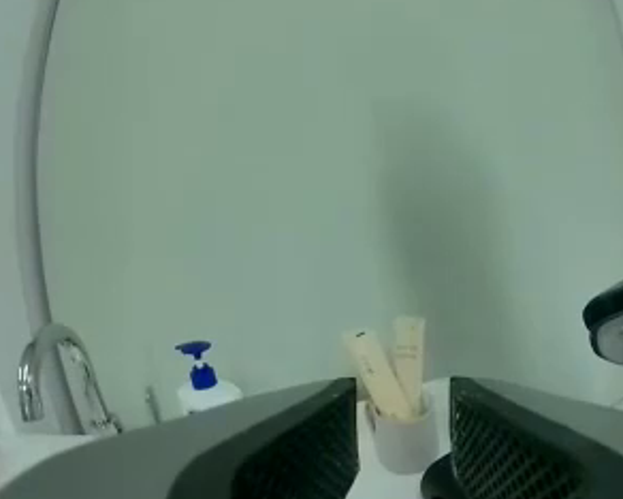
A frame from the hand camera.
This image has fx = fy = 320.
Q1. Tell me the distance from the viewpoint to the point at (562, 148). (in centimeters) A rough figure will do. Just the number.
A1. 61

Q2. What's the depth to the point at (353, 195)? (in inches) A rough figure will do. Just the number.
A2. 24

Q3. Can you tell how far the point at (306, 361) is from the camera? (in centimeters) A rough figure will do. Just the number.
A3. 64

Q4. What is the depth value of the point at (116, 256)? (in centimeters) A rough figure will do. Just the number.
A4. 63

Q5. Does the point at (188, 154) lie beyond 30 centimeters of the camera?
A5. Yes.

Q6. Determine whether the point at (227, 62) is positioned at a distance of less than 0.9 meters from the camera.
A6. Yes.

